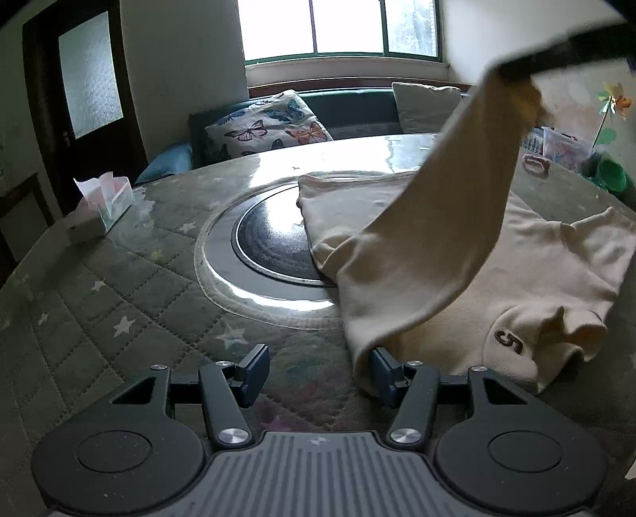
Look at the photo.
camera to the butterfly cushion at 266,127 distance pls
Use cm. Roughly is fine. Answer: ~141 centimetres
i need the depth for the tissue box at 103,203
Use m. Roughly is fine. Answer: ~0.34 metres
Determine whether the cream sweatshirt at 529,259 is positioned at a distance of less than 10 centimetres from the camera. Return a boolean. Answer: false
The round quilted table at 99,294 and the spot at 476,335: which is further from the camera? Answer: the round quilted table at 99,294
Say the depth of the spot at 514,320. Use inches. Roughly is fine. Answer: ~6 inches
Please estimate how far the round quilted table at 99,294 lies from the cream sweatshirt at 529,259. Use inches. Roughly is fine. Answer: ~16 inches
